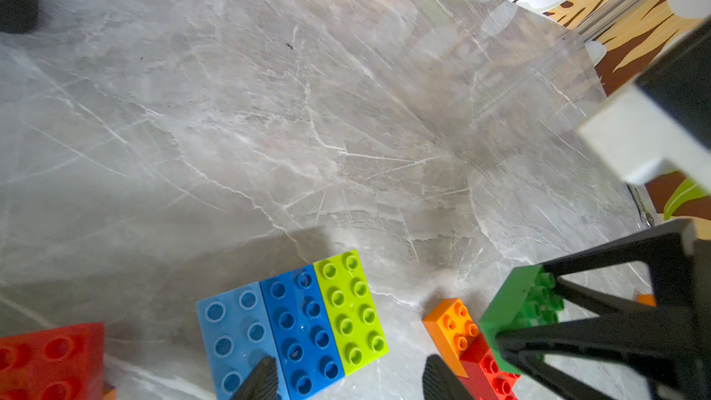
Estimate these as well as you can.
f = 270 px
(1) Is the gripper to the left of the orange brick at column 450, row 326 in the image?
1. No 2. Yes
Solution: 2
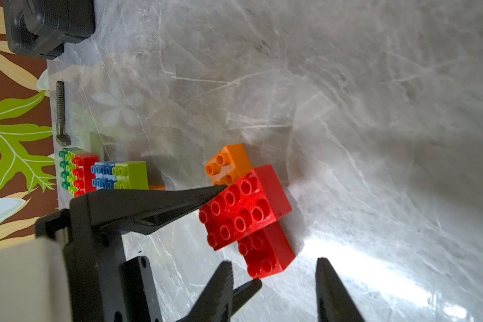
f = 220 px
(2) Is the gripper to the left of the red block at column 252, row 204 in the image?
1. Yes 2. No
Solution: 2
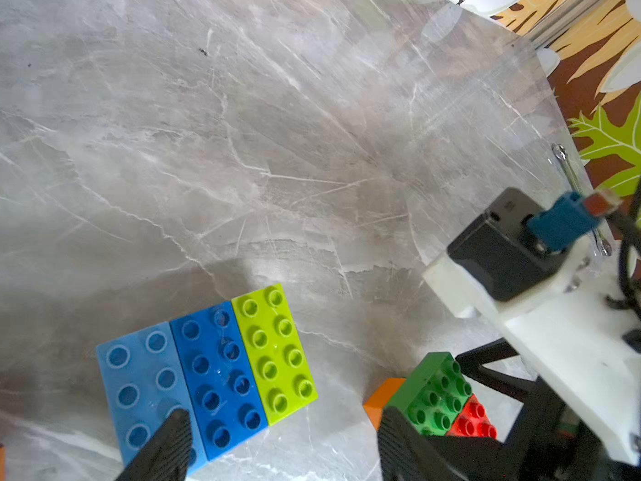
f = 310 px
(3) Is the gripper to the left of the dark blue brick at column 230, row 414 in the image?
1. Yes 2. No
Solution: 2
